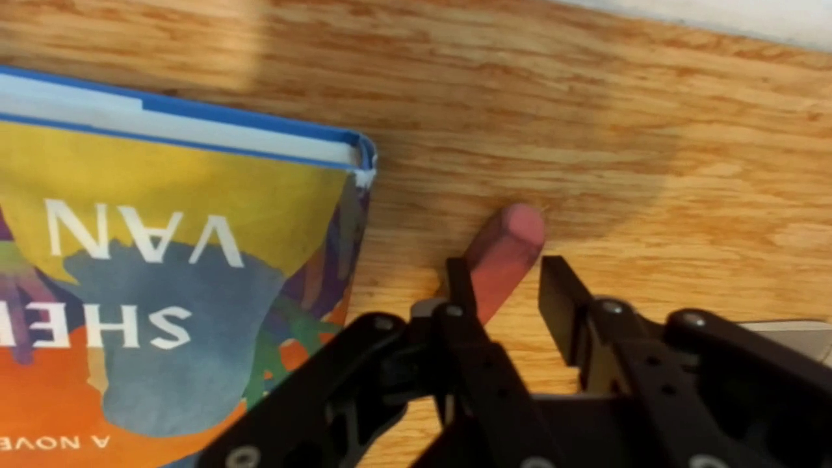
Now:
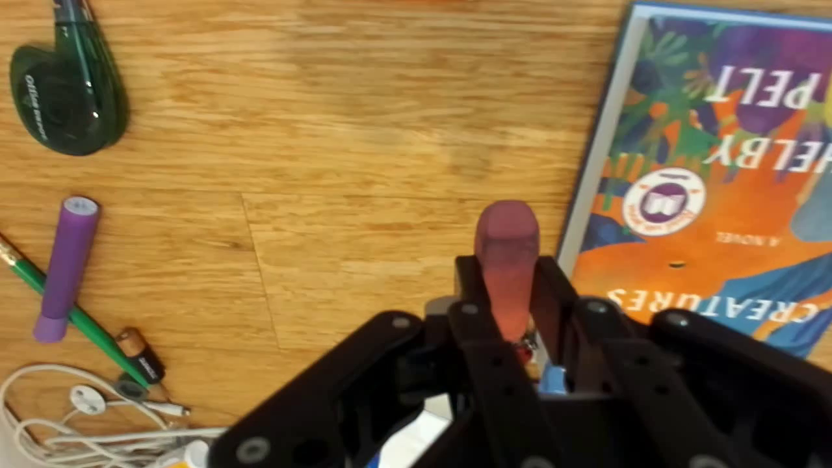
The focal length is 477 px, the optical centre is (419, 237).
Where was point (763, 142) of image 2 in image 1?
out of view
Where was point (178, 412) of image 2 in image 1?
out of view
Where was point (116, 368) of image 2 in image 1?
out of view
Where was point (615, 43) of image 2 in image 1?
out of view
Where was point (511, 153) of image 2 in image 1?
out of view
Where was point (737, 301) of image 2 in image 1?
out of view
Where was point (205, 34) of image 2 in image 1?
out of view
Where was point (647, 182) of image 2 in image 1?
out of view
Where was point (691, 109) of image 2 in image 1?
out of view
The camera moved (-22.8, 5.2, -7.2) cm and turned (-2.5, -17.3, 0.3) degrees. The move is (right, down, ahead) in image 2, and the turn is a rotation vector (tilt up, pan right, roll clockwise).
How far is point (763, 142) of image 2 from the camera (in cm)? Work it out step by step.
In image 1: out of view, so can't triangulate
Depth by eye ≈ 21.3 cm
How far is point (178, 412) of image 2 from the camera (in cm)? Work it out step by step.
In image 1: out of view, so can't triangulate
Depth by eye ≈ 39.6 cm
